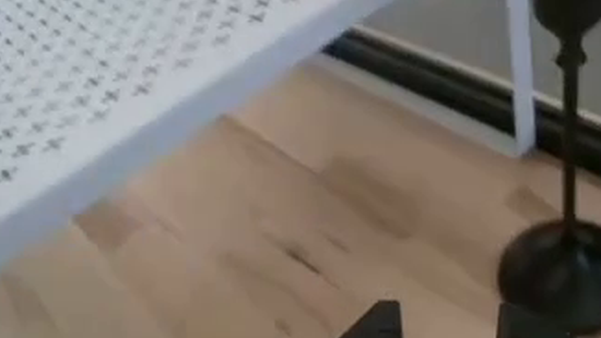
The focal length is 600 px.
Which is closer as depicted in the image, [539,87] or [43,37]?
[43,37]

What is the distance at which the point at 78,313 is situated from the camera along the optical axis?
0.37 metres

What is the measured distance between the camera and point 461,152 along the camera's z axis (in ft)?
1.21

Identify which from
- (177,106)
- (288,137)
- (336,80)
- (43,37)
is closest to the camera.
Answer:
(177,106)

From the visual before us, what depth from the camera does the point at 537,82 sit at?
353 mm

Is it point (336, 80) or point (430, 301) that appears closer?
point (430, 301)

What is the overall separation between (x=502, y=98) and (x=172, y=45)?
221mm

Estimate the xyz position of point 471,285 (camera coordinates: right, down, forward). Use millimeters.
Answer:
(87, 59, 296)

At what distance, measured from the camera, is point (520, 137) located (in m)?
0.34

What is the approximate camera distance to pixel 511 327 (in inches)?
3.38

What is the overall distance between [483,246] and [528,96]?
8.8 cm

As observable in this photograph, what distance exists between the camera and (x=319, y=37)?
0.724ft

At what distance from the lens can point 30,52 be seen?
258 millimetres

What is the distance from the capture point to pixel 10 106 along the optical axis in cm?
22.8

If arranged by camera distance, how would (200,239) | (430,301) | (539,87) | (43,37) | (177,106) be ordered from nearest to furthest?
1. (177,106)
2. (43,37)
3. (430,301)
4. (539,87)
5. (200,239)

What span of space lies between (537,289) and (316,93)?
0.24m

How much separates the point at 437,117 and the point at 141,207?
207mm

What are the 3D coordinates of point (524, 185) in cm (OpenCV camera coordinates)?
(13.0, 0.9, 33.5)

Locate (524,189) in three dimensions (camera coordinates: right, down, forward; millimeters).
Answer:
(129, 11, 332)

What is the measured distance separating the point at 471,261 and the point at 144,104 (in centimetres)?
18.6

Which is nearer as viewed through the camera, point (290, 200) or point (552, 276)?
point (552, 276)

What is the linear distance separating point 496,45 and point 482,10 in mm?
229

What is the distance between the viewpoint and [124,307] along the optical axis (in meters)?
0.36
